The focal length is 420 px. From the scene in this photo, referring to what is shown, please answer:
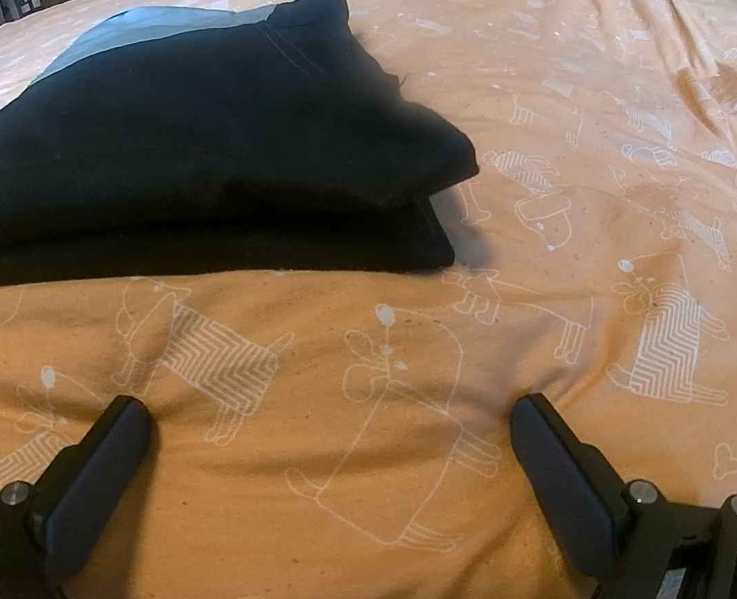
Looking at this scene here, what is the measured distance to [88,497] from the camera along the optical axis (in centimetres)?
6.9

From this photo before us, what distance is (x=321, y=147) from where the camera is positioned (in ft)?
0.48

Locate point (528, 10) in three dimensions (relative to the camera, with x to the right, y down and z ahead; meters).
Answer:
(0.194, -0.326, 0.378)

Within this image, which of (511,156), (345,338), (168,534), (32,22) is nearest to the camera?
(168,534)

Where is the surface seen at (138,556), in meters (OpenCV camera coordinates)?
(-0.055, 0.065, 0.080)

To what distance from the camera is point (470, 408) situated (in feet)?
0.37

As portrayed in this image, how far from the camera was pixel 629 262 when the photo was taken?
145 millimetres

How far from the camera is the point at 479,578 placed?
86 mm

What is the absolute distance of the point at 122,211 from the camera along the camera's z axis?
121mm

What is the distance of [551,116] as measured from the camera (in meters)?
0.21

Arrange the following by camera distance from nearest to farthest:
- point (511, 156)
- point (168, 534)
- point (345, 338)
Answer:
point (168, 534) → point (345, 338) → point (511, 156)

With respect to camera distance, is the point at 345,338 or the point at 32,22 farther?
the point at 32,22

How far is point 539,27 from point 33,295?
0.47m

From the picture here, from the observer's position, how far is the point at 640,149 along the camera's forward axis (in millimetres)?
199

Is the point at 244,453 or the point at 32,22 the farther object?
the point at 32,22

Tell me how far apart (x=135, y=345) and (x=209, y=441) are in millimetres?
37

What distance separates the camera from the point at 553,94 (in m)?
0.23

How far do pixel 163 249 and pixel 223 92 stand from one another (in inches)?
4.01

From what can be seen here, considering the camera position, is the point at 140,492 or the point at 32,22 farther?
the point at 32,22

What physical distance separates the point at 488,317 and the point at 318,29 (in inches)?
8.15

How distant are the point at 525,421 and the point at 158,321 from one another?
108mm

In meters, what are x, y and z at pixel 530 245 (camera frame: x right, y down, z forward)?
(0.061, -0.020, 0.150)

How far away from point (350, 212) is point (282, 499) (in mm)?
84
